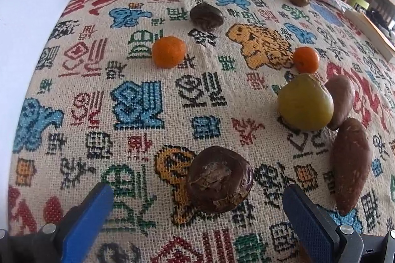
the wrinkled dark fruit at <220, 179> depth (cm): 11.7
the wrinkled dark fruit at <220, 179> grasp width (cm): 4.0
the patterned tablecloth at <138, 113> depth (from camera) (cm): 16.1
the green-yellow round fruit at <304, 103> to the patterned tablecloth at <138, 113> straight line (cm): 13.2
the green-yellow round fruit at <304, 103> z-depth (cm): 14.3
